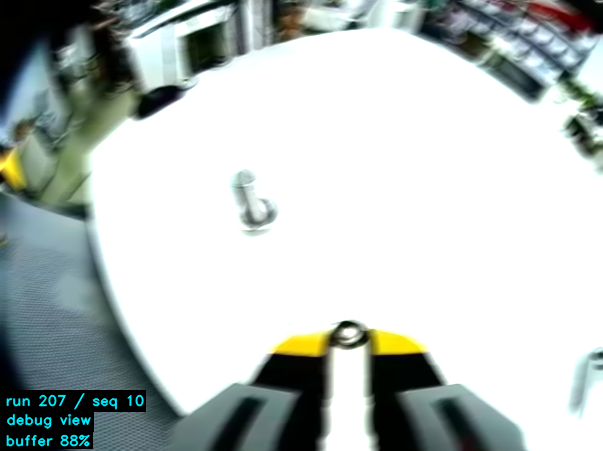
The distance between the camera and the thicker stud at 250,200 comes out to 17.9 cm.
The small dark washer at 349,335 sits 11.6 cm from the camera.
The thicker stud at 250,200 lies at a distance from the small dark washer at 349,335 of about 12.1 cm.
